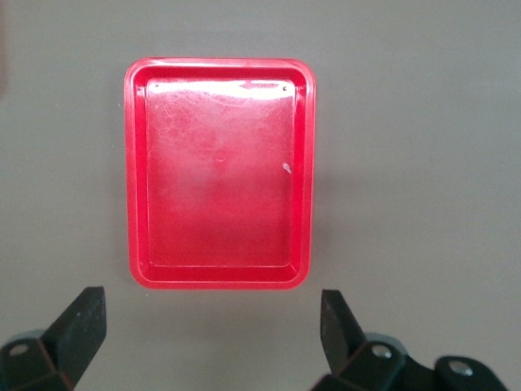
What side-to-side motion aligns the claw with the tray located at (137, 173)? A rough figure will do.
left 13 centimeters

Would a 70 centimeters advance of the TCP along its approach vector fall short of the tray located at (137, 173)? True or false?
false

